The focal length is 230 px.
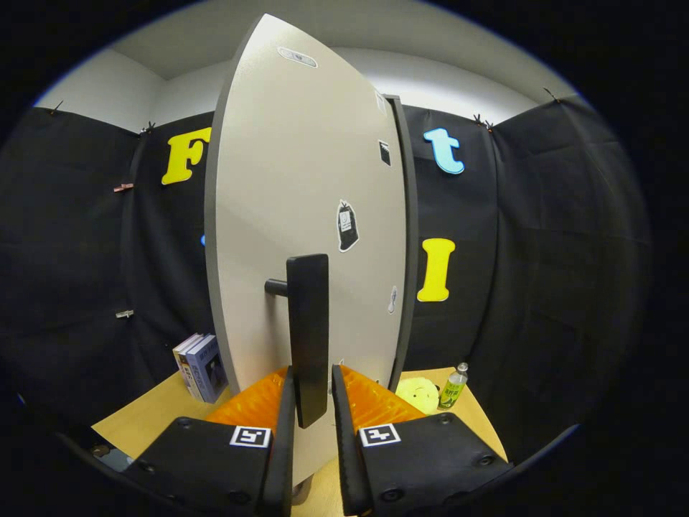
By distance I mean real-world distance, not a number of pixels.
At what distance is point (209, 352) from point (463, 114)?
1650mm

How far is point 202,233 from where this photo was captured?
0.76 meters

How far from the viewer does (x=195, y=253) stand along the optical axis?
0.76 metres

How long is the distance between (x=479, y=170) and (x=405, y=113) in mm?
461

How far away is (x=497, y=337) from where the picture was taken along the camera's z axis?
925 mm

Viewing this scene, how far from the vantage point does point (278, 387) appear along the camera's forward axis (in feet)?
0.34

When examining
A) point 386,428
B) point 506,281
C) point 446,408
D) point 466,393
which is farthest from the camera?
point 506,281

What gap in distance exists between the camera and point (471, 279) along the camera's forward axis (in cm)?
97.6

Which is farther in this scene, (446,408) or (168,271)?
(168,271)

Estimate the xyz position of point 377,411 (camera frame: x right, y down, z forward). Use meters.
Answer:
(0.017, 0.075, 0.081)

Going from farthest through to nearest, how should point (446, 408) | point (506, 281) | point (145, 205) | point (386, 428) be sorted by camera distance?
point (506, 281) > point (145, 205) > point (446, 408) > point (386, 428)

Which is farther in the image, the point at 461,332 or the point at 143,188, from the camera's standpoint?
the point at 461,332

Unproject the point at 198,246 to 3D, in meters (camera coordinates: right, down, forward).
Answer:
(-0.541, -0.057, 0.758)

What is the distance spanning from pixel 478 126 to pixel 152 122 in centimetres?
167.0

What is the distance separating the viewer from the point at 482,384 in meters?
0.95

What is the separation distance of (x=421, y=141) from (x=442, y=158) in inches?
4.95

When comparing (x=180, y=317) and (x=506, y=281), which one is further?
(x=506, y=281)

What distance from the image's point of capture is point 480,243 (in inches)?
37.82

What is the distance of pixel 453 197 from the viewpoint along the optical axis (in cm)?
92.7

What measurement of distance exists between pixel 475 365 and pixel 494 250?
0.68 m

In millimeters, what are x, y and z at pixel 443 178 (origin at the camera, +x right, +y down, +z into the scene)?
(443, -401, 915)

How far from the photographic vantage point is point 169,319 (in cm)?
75.3
